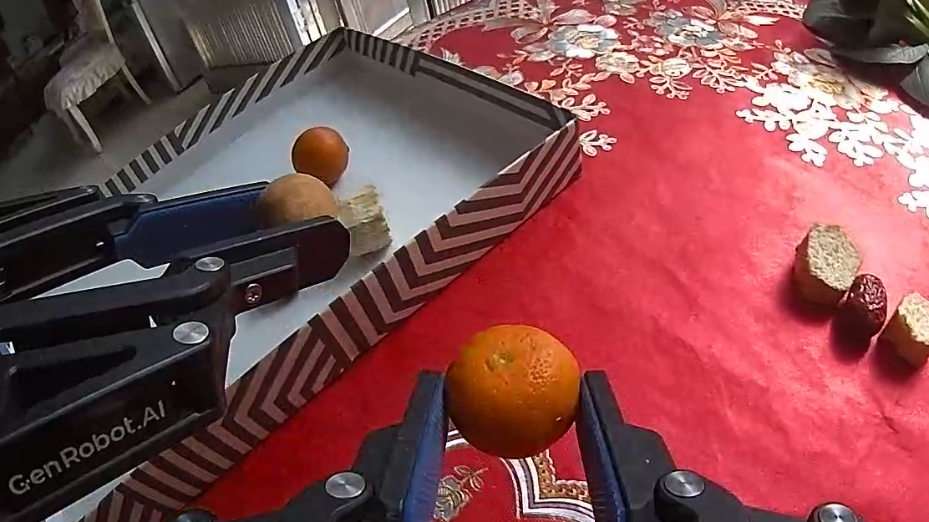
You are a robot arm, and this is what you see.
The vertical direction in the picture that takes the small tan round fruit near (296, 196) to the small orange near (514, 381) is down.
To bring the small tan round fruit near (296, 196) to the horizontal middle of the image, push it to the right.
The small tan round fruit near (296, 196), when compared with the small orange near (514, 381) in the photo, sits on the left.
